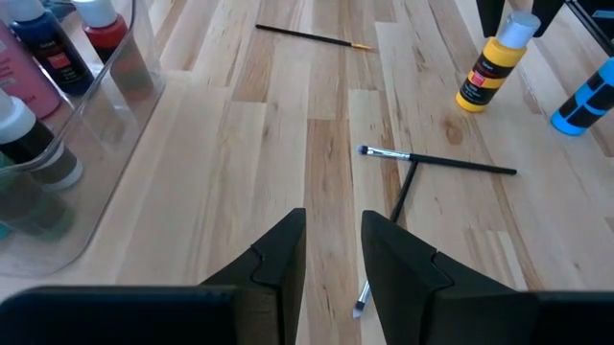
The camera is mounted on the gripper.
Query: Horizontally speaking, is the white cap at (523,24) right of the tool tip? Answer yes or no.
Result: Yes
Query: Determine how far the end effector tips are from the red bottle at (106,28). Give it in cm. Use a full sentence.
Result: The gap from the gripper tips to the red bottle at (106,28) is around 27.7 cm.
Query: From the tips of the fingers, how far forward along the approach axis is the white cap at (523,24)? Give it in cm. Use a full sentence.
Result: The forward distance from the fingertips along the tool axis to the white cap at (523,24) is 19.6 cm.
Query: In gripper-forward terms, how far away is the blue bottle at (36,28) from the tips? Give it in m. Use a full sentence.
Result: In the gripper's forward direction, the gap from the tips to the blue bottle at (36,28) measures 0.191 m.
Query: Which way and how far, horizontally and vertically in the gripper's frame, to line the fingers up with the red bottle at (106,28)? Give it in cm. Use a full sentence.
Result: It's 18.3 cm to the left and 8.4 cm up in the gripper's frame.
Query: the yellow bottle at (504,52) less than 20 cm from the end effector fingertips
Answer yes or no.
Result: No
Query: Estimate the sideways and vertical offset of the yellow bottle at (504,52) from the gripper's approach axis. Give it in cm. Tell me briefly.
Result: Shift 16.9 cm to the right and 6.5 cm up.
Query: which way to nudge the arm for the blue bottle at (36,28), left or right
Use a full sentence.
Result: Relative to the end effector, the blue bottle at (36,28) falls on the left.
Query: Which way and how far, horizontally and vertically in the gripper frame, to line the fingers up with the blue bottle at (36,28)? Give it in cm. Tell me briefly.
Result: Shift 24.2 cm to the left and 8.4 cm up.
